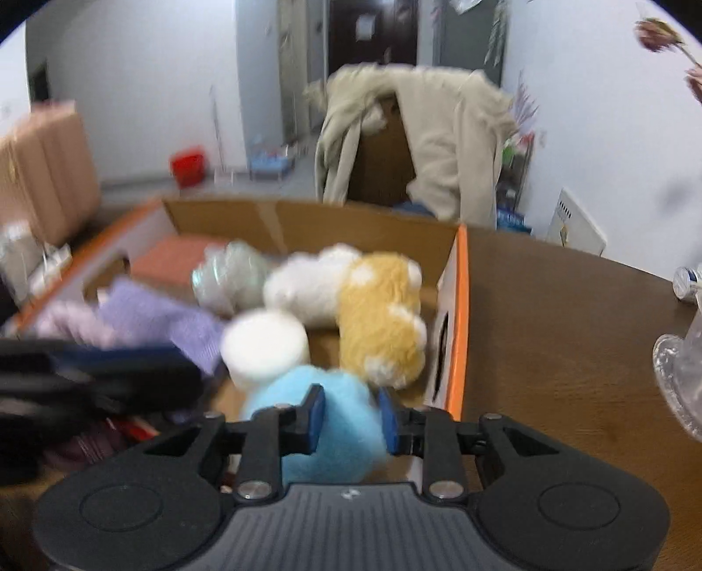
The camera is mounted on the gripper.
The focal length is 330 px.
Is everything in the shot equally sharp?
No, the background and the dark object at the left edge look blurry.
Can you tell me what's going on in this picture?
A black gripper is positioned over an open box of soft, colourful items on a brown table, with a chair draped in a cream garment behind it.
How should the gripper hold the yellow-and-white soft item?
Gently, around its middle.
Compared with the red bucket at (188, 165), is the beige coat at (452, 145) closer to the camera?
yes
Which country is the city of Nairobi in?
Kenya
